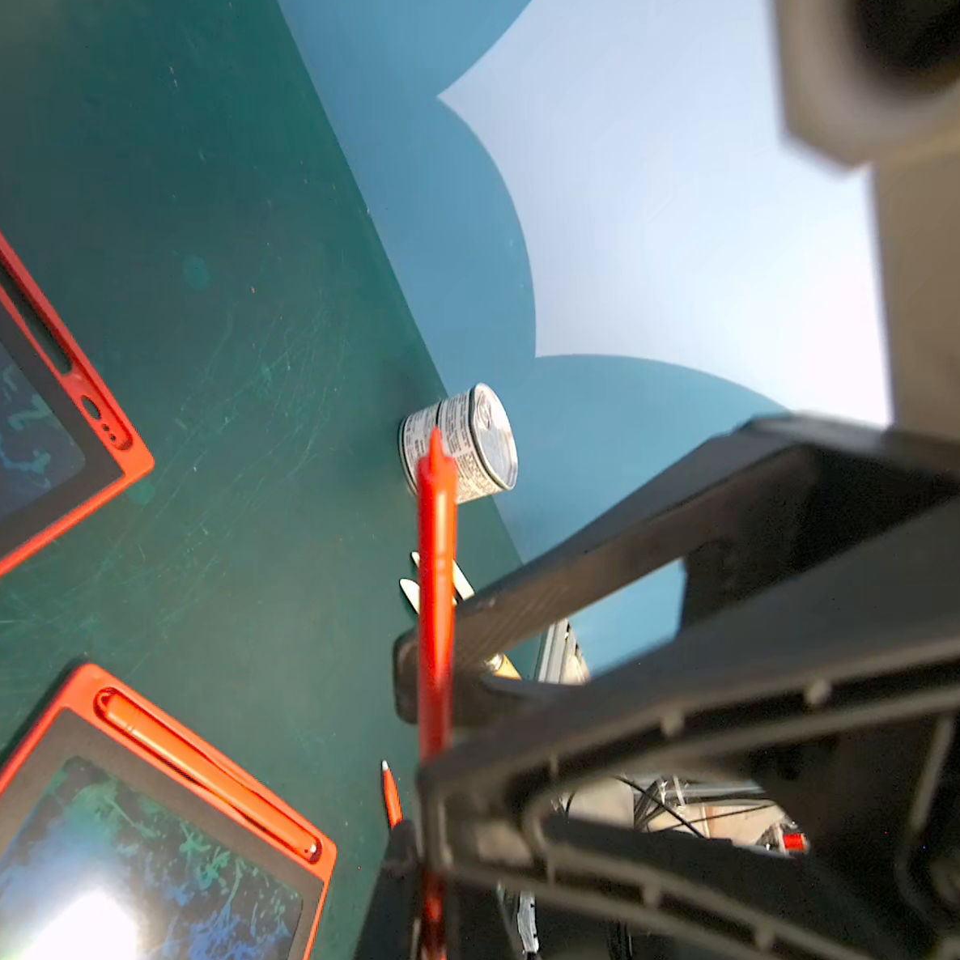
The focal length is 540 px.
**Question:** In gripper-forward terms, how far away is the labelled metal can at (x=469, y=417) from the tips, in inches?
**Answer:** 11.2

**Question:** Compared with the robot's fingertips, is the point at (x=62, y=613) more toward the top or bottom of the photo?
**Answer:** top

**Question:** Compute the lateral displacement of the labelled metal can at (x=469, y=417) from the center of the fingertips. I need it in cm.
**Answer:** right: 2.6

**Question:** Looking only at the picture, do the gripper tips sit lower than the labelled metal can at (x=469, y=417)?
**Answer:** yes

